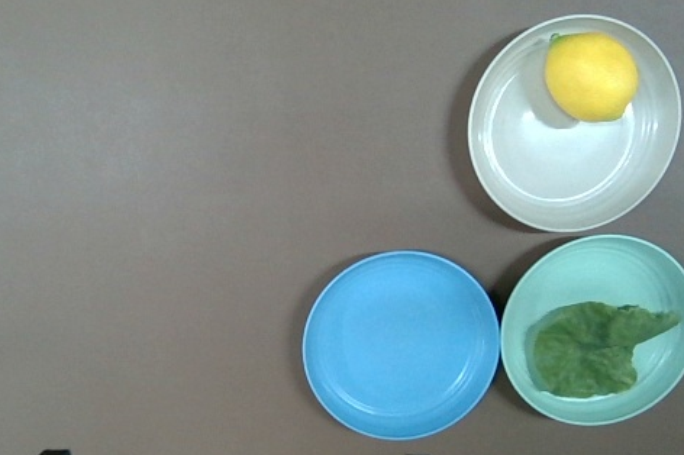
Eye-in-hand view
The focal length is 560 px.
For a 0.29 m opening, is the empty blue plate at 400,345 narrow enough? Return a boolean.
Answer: True
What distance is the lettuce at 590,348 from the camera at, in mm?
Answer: Roughly 572 mm from the viewpoint.
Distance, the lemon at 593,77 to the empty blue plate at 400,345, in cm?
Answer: About 29.9 cm, straight-line.
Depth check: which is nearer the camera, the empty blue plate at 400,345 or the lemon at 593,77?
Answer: The lemon.
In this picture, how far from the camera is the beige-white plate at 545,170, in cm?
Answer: About 54.5 cm from the camera.
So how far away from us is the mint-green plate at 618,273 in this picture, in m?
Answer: Looks like 0.560 m.
